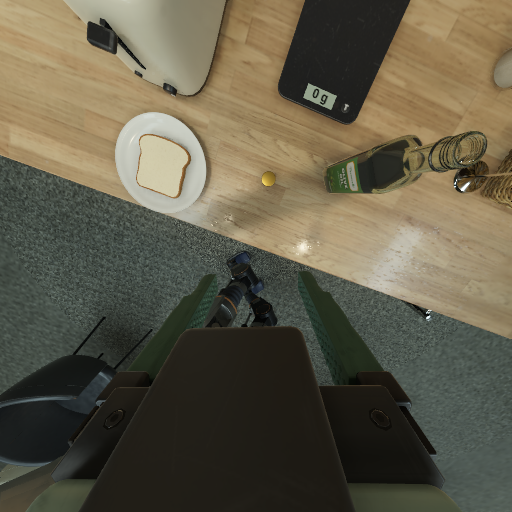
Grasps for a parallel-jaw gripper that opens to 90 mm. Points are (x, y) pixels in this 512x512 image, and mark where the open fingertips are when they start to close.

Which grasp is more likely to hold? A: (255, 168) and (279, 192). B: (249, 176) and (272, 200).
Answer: A

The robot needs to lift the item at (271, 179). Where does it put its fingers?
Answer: [[258, 174], [278, 185]]

